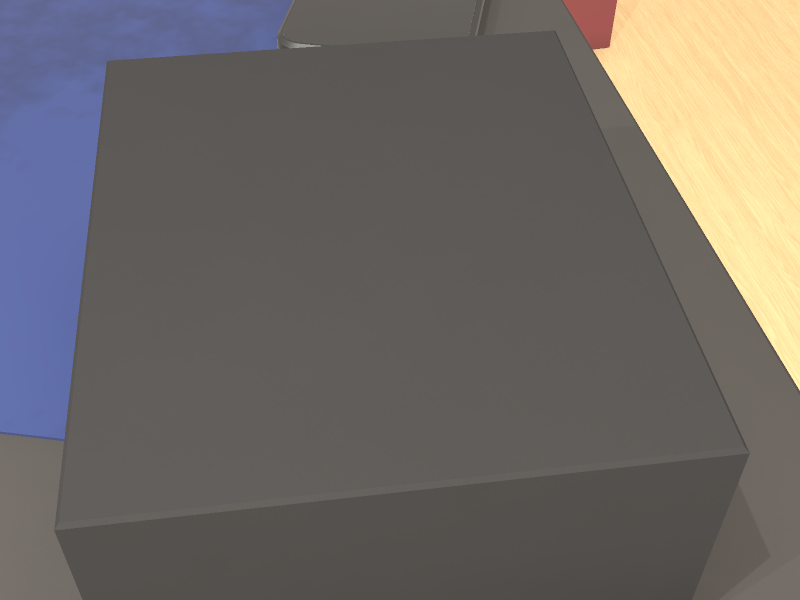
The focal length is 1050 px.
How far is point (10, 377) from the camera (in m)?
0.263
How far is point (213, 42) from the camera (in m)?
0.375
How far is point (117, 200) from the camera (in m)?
0.217
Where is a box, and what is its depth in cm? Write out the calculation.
Position in the image: (380, 340)
Endpoints: (78, 315), (685, 315)
Size in the image = 685 − 78 = 607 px
Physical size ≈ 11.2 cm
Depth = focal length × physical size ÷ size in the image = 1050 × 11.2 ÷ 607 = 19.4 cm
